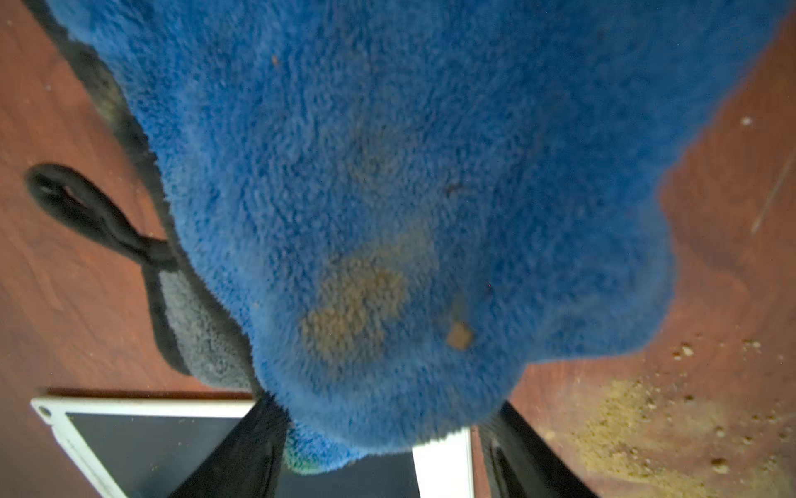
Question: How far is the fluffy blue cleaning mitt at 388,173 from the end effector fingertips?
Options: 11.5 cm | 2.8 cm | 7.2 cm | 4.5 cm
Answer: 7.2 cm

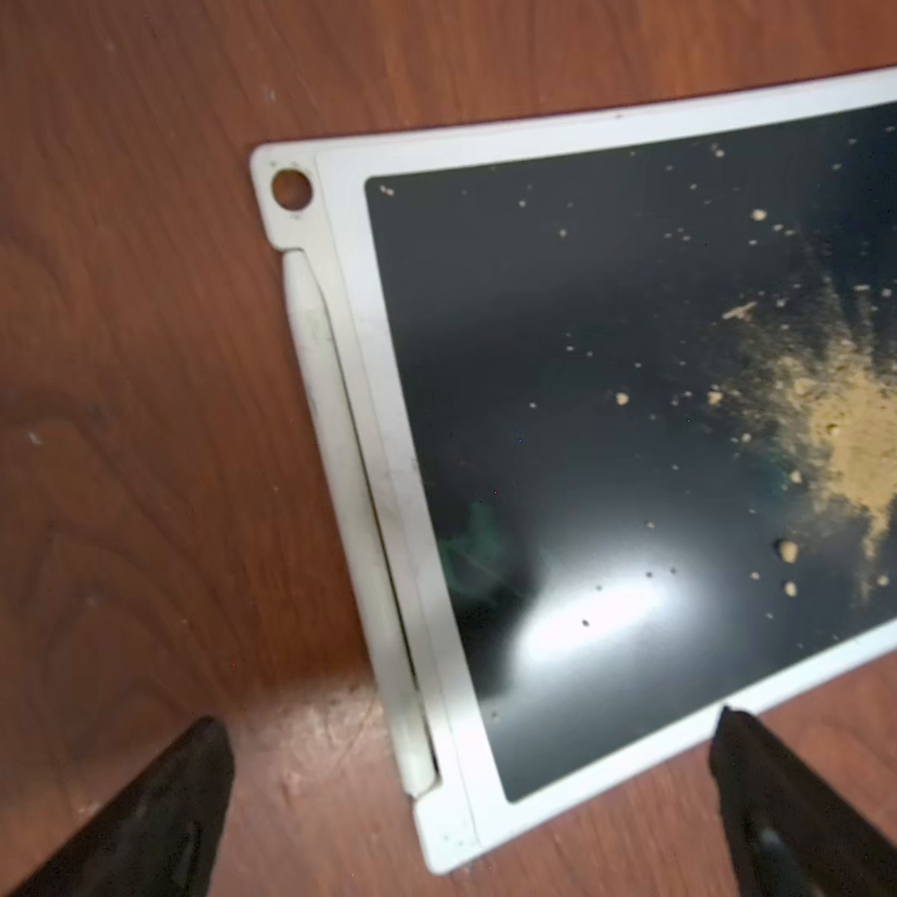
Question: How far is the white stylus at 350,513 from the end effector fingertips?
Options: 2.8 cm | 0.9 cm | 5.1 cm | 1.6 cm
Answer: 5.1 cm

